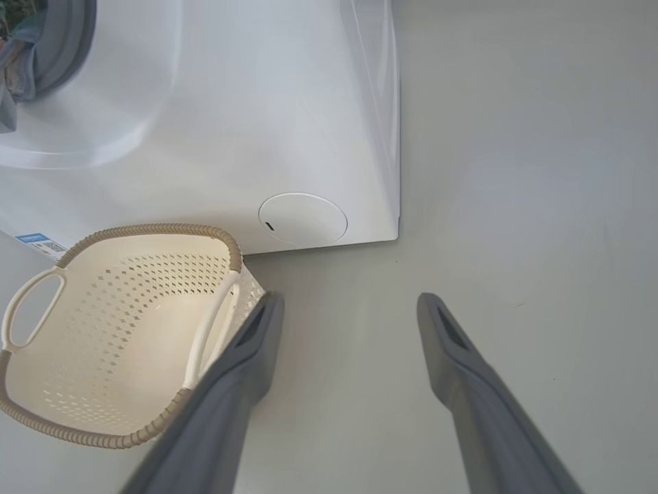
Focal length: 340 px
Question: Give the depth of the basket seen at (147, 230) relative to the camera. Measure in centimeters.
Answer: 40.7

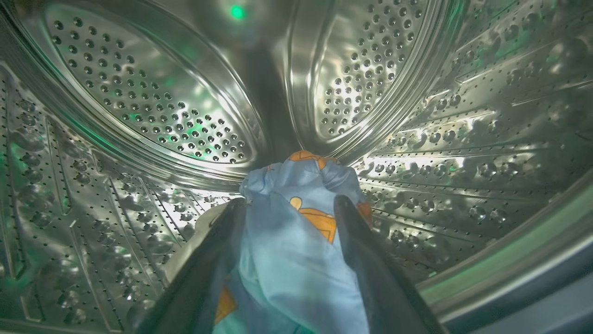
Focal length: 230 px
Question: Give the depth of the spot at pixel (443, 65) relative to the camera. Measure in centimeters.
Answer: 24.7

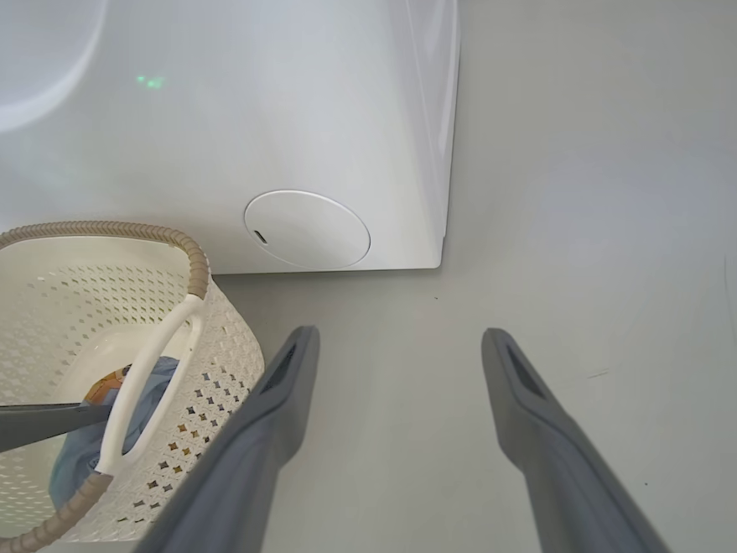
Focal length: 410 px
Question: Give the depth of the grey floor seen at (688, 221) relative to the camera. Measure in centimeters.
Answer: 33.9

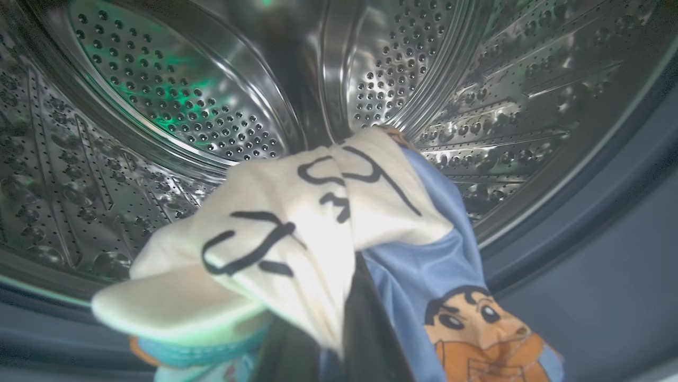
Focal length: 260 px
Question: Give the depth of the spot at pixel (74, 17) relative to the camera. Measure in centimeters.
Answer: 23.2

